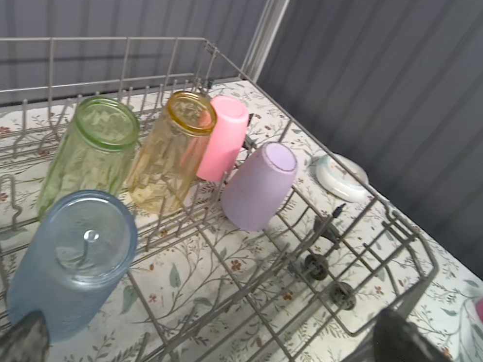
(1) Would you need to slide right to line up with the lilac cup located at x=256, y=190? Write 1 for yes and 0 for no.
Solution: 1
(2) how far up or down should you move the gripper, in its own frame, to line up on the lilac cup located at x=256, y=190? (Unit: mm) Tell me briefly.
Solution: Shift 150 millimetres down.
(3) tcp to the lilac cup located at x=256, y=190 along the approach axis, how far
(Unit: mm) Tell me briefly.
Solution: 281 millimetres more.
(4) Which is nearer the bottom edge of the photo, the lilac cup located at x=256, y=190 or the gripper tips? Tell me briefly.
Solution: The gripper tips are nearer the bottom of the photo than the lilac cup located at x=256, y=190.
